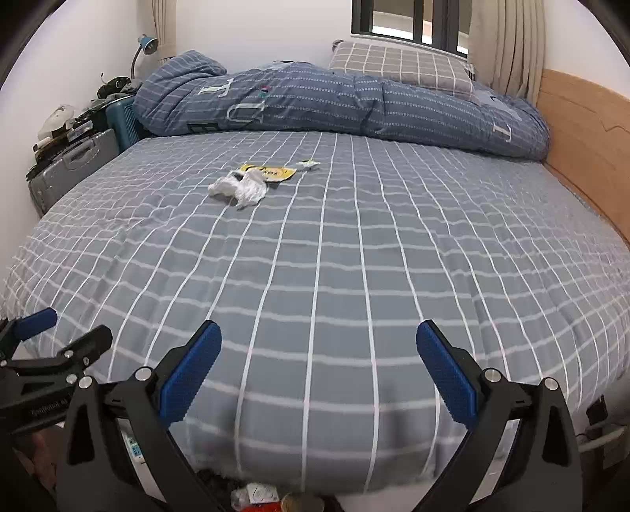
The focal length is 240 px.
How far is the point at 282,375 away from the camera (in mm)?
162

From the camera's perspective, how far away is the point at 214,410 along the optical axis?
14.2 cm

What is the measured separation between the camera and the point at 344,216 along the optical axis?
1.090 feet

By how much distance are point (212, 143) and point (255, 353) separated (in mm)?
725

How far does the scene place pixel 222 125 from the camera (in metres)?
0.760

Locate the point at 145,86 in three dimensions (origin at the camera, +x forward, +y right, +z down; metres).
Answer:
(0.632, -0.751, -0.726)

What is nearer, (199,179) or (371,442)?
(371,442)

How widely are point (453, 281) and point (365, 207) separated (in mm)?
171

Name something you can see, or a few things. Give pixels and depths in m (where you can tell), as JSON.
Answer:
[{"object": "wide bed", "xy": [315, 275], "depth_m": 0.248}, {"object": "wooden headboard", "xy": [582, 130]}, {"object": "grey suitcase", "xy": [75, 161]}, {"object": "desk lamp", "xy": [144, 49]}, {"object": "rumpled blue duvet", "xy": [335, 106], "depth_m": 0.665}, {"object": "curtained window", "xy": [409, 19]}]

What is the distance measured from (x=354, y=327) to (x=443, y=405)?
0.101 m

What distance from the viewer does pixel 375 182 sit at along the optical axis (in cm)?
43.6

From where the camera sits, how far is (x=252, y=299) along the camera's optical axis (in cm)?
22.2

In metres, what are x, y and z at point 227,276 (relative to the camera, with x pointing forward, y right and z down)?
(0.248, -0.101, 0.021)

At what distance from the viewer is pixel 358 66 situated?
74.6cm

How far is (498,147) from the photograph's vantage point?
71.8 cm

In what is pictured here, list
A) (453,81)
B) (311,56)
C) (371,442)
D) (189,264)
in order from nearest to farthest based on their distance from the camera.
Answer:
(371,442) < (189,264) < (453,81) < (311,56)

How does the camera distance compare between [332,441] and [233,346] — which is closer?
[332,441]

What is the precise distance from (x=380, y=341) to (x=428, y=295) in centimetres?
7.9
